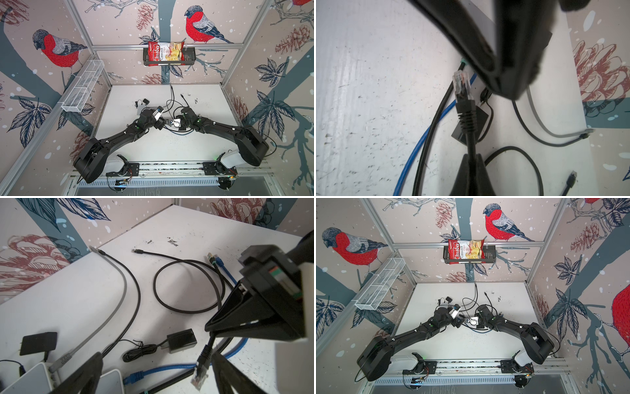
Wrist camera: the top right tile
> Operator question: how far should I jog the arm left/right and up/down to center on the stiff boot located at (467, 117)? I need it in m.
0.002 m to the left, 0.040 m up.
